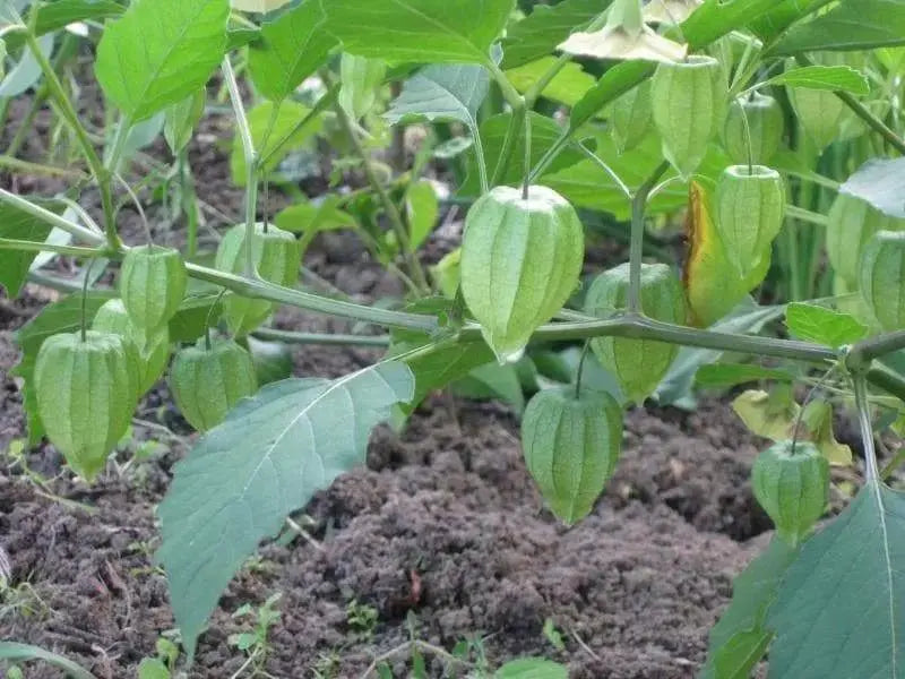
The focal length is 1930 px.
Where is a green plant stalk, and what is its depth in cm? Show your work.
Pixel: (248, 163)
Opposite edges: (227, 54), (257, 276)
Size in the image = sqrt((257 - 227)^2 + (276 - 54)^2) = 224 px
True size: about 6.1 cm
Depth = focal length * true size / size in the image = 1930 * 6.1 / 224 = 52.6 cm
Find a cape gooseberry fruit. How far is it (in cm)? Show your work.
Pixel: (518, 264)
Opposite edges: (500, 361), (534, 187)
Size in the image = sqrt((534 - 500)^2 + (361 - 187)^2) = 177 px
True size: about 4.1 cm
Depth = focal length * true size / size in the image = 1930 * 4.1 / 177 = 44.7 cm
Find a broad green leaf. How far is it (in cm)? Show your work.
Pixel: (264, 476)
Opposite edges: (169, 581), (390, 361)
Size in the image = sqrt((390 - 169)^2 + (581 - 361)^2) = 312 px
True size: about 7.5 cm
Depth = focal length * true size / size in the image = 1930 * 7.5 / 312 = 46.4 cm
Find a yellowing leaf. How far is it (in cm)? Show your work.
Pixel: (712, 265)
Opposite edges: (695, 181), (722, 317)
Size in the image = sqrt((722 - 695)^2 + (317 - 181)^2) = 139 px
True size: about 4.0 cm
Depth = focal length * true size / size in the image = 1930 * 4.0 / 139 = 55.5 cm
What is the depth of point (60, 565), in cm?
66.4
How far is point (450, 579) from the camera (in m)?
0.680
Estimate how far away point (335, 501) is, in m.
0.744
